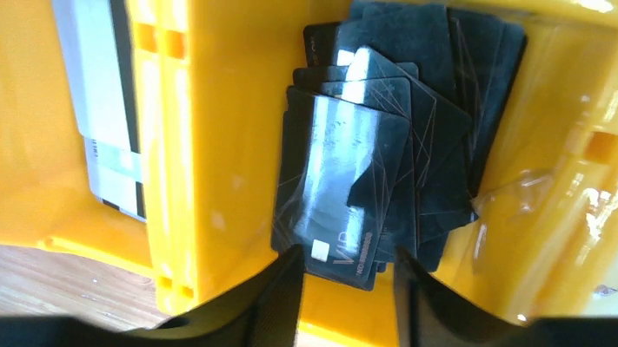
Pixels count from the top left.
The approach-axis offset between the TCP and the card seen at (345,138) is four centimetres.
